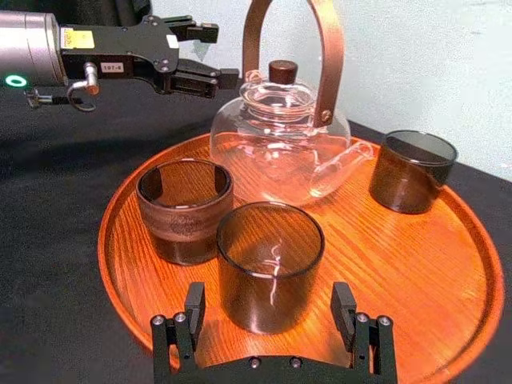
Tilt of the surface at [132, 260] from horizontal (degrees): 1
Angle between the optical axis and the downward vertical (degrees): 54
